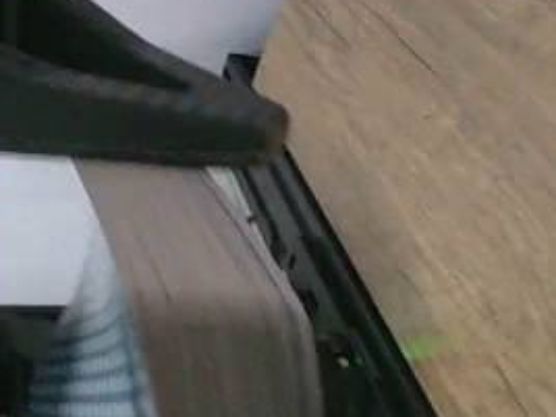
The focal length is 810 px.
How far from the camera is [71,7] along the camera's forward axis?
0.139 m

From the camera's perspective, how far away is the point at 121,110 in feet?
0.358

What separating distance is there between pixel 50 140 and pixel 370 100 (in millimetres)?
348

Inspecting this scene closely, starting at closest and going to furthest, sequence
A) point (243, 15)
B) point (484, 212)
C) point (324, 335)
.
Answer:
point (484, 212), point (324, 335), point (243, 15)

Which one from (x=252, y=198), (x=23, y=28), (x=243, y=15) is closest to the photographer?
(x=23, y=28)

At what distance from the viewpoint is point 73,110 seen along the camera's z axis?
0.108 meters

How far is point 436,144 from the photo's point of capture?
1.272ft

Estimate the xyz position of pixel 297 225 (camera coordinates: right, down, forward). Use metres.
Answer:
(0.012, 0.010, 0.513)

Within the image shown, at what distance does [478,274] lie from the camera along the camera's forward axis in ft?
1.167

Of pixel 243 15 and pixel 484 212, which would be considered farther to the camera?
pixel 243 15

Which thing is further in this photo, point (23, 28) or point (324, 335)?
point (324, 335)

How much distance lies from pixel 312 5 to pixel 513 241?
24.0 cm

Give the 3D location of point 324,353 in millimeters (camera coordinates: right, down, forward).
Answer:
(24, 74, 427)

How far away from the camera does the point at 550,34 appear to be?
1.050 ft

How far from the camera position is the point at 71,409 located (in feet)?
0.370

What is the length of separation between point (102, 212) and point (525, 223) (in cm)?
26.5

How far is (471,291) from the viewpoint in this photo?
0.360 m

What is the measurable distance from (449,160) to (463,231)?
0.116 feet

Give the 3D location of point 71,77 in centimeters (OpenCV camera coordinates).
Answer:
(-2.9, -1.8, 11.1)

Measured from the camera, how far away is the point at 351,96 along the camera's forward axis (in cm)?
46.3

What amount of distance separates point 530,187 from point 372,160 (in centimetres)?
12.3

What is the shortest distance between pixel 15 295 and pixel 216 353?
69.6 cm
